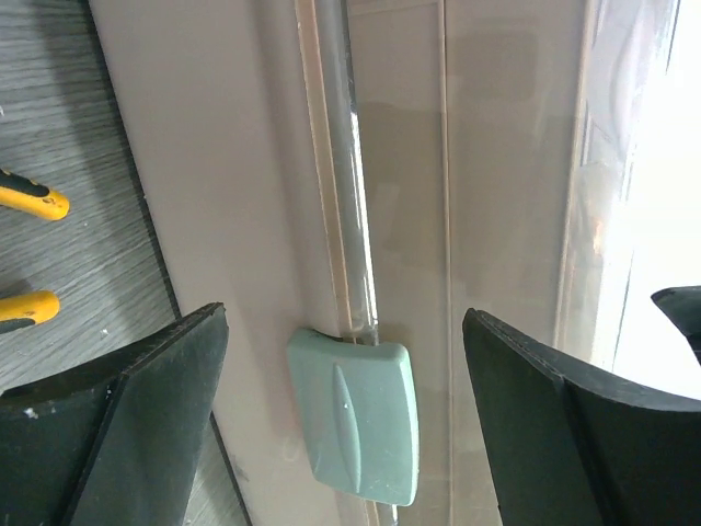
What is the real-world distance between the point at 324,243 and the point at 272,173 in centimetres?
3.3

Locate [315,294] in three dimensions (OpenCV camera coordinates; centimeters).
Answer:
(-1.4, 1.2, 17.6)

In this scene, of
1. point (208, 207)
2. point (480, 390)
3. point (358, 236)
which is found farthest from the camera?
point (208, 207)

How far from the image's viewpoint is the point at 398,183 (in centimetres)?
16.4

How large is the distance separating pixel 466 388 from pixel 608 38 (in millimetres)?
152

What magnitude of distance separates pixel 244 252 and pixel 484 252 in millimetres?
101

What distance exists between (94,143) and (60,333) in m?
0.083

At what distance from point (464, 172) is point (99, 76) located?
164 mm

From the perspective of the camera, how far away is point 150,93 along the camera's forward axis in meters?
0.174

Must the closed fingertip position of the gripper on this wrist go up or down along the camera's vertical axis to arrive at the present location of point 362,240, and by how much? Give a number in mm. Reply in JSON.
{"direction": "up", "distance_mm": 26}

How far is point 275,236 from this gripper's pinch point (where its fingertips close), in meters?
0.047

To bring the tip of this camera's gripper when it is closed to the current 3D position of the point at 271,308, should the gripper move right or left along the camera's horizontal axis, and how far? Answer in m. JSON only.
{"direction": "left", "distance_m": 0.034}

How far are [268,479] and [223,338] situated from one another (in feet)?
0.543

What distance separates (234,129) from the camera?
16.1cm

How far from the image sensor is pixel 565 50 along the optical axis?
0.438ft

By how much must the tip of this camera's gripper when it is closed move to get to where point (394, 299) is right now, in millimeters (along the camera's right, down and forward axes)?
(21, -2, 35)

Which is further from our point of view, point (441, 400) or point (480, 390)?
point (441, 400)

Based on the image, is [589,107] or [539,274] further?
[539,274]

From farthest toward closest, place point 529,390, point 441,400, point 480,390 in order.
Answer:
point 441,400
point 480,390
point 529,390

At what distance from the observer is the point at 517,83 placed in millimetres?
140

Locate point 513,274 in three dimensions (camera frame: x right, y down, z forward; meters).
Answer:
(0.065, 0.004, 0.173)

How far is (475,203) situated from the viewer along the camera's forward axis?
162 millimetres

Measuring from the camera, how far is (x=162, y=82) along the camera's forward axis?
6.62 inches

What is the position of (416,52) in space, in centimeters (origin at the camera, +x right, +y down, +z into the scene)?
(2.2, -7.1, 14.3)

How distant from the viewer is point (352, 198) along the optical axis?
6.11 inches

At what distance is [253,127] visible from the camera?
15.6 cm

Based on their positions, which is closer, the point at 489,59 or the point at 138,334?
the point at 489,59
